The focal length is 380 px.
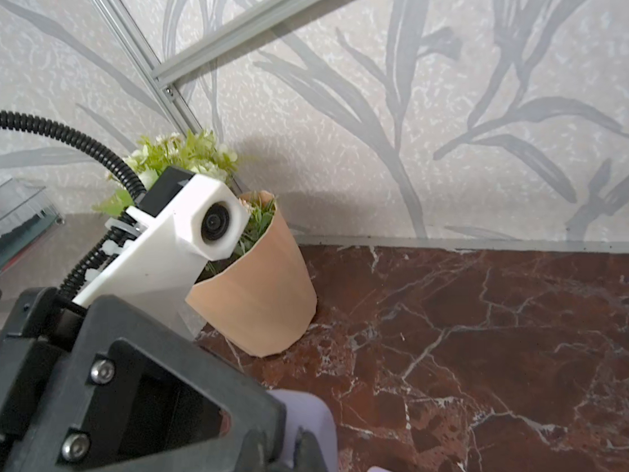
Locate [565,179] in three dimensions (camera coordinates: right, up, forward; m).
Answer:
(0.300, 0.064, 0.492)

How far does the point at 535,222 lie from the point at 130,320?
0.56 m

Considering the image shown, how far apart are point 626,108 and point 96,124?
2.419 feet

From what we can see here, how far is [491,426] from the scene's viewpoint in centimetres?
40.0

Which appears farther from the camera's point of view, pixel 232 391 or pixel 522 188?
pixel 522 188

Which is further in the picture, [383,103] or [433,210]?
[433,210]

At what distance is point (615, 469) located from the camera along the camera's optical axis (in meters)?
0.34

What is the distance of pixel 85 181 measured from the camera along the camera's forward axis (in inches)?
24.41

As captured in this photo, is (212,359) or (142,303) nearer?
(212,359)

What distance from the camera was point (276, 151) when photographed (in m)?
0.70

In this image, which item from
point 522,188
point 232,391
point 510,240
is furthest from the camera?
point 510,240

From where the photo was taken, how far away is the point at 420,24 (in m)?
0.45

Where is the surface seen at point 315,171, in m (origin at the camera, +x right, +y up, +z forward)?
(-0.002, 0.109, 0.687)

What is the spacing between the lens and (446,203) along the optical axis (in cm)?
59.8

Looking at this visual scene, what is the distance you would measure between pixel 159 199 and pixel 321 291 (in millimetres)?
490

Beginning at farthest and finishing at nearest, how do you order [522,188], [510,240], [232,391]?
[510,240], [522,188], [232,391]

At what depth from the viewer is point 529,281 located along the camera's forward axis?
49.8 centimetres

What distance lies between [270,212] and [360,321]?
199mm

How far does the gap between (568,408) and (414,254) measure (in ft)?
0.91

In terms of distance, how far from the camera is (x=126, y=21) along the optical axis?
63.5cm

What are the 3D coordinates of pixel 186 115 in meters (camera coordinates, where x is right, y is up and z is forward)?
(-0.259, 0.225, 0.736)

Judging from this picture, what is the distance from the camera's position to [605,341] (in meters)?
0.41

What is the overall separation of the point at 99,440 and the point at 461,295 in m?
0.49
